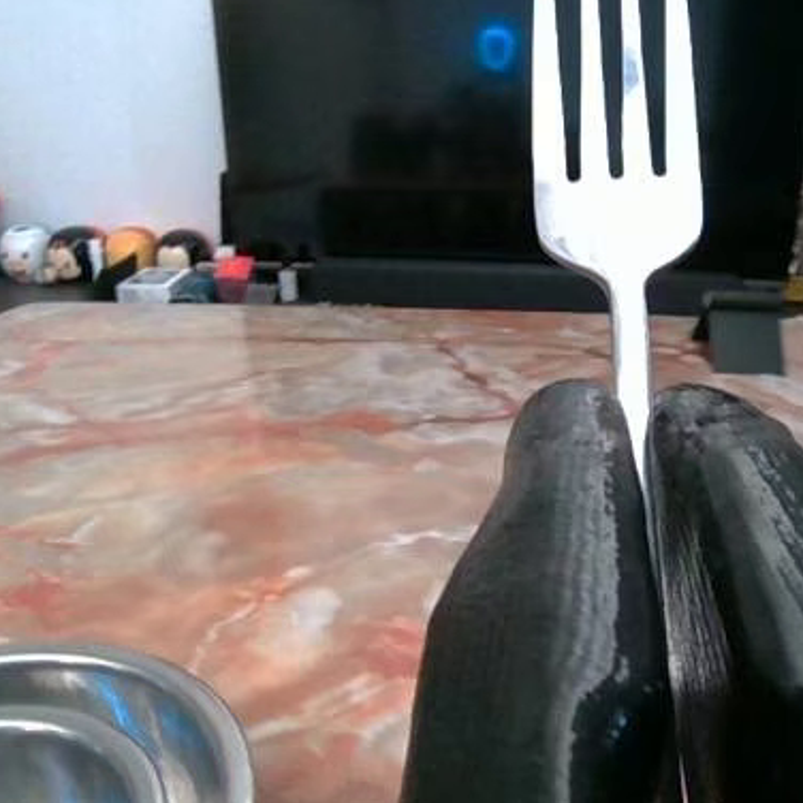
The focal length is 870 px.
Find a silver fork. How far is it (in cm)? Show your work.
Position in the image: (616, 229)
Edge pixels: (537, 225), (702, 218)
Apparent span = √((702 − 537)² + (225 − 218)²) = 165 px
True span ≈ 2.2 cm
Distance = focal length × true span / apparent span = 870 × 2.2 / 165 = 11.6 cm
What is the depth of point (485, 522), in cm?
7.7
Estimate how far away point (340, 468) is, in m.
0.545
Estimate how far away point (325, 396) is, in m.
0.675
